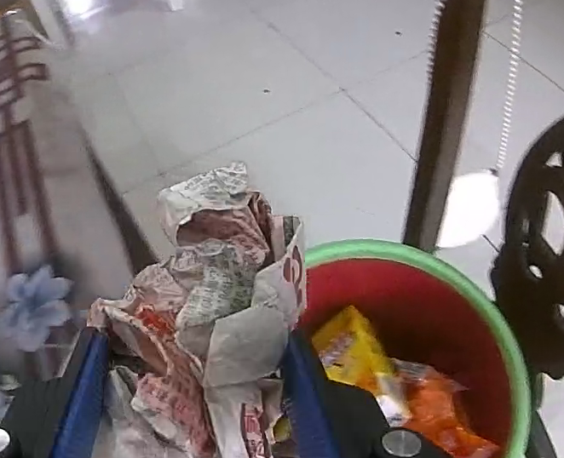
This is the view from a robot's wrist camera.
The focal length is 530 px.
distance from camera to pixel (17, 57) (mm) = 512
pixel (375, 351)–pixel (412, 398) distance (mm) = 48
pixel (411, 447) vs pixel (470, 154) closest = pixel (411, 447)
